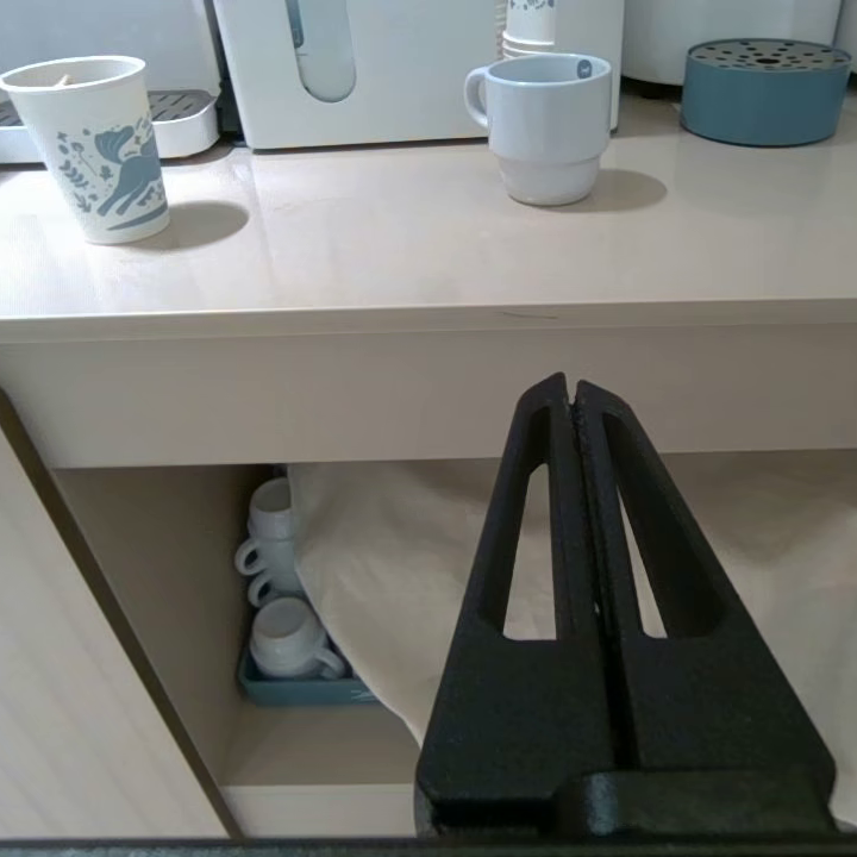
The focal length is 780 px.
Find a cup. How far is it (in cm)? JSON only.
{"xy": [537, 97], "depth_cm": 43.6}
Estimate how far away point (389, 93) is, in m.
0.559
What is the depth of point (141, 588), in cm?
56.9
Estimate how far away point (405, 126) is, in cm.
57.4
